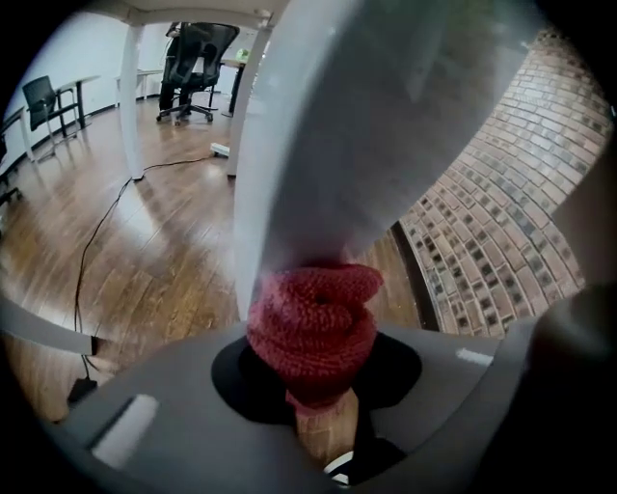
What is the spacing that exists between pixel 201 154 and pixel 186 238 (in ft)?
2.248

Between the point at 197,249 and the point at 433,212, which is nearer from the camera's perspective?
the point at 197,249

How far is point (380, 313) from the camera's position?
0.517 m

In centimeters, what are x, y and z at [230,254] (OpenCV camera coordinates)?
(-26.0, 3.7, 44.2)

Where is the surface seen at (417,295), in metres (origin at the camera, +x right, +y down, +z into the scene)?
(0.562, 0.276, 0.639)

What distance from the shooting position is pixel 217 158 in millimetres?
747

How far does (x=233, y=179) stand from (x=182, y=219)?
1.152 ft

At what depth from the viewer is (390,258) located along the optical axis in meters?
0.779

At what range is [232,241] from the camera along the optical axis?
1.549 feet

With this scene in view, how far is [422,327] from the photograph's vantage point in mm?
539

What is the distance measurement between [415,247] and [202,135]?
5.850 ft

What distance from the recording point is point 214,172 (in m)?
0.659

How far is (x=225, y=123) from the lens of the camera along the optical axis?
123.4 centimetres

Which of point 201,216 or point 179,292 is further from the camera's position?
point 201,216

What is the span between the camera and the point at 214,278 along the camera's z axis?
374 millimetres

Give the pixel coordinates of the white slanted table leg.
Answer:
(328,144)

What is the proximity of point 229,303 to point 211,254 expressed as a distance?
0.172 meters

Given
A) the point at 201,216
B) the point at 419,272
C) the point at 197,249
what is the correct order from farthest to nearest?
the point at 419,272
the point at 201,216
the point at 197,249
